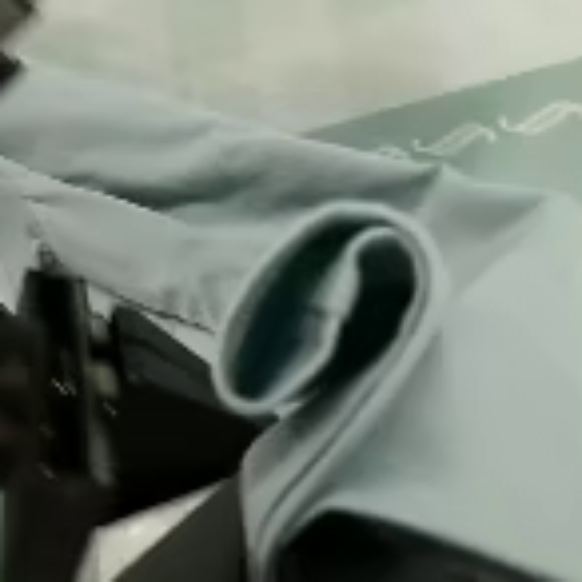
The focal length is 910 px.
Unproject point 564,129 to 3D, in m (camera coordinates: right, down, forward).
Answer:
(0.105, -0.062, 0.358)

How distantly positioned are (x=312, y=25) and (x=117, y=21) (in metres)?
0.100

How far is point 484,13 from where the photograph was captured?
0.368 metres

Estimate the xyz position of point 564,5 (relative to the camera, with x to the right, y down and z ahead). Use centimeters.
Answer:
(10.4, -10.8, 35.6)

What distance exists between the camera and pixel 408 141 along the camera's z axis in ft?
1.251

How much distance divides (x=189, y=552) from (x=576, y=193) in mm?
258

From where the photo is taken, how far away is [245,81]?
41.0cm

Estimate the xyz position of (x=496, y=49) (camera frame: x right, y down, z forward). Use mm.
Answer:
(81, -95, 366)

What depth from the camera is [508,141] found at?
36.6 cm

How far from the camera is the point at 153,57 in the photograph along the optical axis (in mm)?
427

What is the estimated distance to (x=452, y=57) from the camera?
1.225ft

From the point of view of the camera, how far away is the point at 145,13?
428 millimetres

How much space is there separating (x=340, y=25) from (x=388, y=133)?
0.051 metres

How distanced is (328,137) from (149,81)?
0.095 m

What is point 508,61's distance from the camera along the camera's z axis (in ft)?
1.198

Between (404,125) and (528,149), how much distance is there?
5.1cm

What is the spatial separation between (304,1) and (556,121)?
11.9cm

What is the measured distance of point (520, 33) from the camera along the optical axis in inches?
14.29
